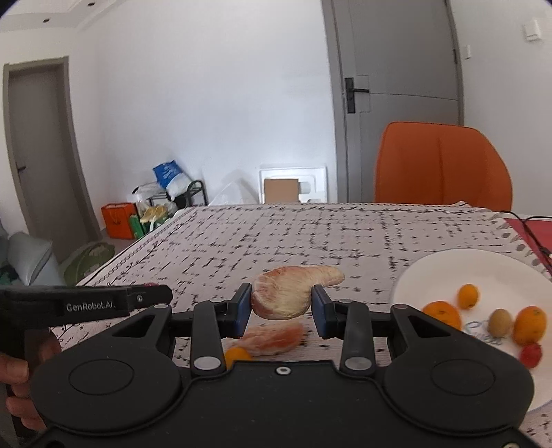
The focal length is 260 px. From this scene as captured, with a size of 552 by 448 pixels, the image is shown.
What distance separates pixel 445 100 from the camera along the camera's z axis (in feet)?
4.166

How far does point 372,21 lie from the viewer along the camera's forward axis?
3.808 feet

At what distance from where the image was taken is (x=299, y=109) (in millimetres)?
1554

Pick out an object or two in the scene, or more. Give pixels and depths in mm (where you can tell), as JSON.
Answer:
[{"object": "pale pink pomelo segment", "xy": [286, 291], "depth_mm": 131}, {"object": "white plate", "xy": [459, 272], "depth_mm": 230}, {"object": "grey door", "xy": [397, 86], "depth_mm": 1324}, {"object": "kiwi", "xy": [500, 322]}, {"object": "small red fruit", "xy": [530, 355]}, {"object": "small orange fruit", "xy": [236, 355]}]

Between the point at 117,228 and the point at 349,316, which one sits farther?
the point at 117,228

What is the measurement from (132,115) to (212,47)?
0.937m

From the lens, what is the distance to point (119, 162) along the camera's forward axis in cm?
204.0

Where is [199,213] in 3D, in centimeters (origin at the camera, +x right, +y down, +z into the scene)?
(-18.3, -3.0, 54.0)

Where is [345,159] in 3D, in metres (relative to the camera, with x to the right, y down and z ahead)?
(0.402, -0.444, 1.614)

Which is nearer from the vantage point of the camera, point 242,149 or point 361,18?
point 361,18

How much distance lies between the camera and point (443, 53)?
3.701ft

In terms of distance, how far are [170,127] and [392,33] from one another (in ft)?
5.768

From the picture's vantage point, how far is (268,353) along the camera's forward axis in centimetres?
19.9

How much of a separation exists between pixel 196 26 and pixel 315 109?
3.730 feet

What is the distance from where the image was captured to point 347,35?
1247mm

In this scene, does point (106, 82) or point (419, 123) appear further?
point (106, 82)

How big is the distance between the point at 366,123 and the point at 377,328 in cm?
163.5

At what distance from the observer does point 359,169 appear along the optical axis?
1.616 m
